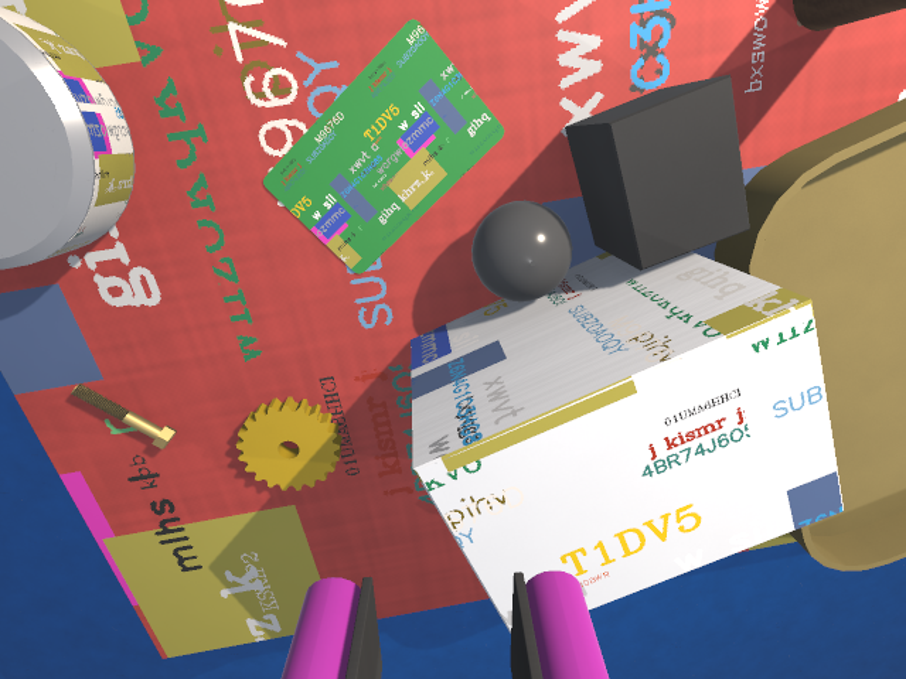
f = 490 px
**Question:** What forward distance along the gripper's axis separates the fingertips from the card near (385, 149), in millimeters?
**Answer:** 150 mm

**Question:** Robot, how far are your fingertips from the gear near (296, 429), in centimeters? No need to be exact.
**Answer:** 16 cm

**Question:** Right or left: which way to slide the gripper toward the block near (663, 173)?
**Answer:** right

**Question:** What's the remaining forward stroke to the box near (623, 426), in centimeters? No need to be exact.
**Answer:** 5 cm

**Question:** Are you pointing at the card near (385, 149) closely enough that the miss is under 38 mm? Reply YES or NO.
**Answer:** NO

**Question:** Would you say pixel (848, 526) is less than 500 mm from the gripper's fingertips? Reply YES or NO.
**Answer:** YES

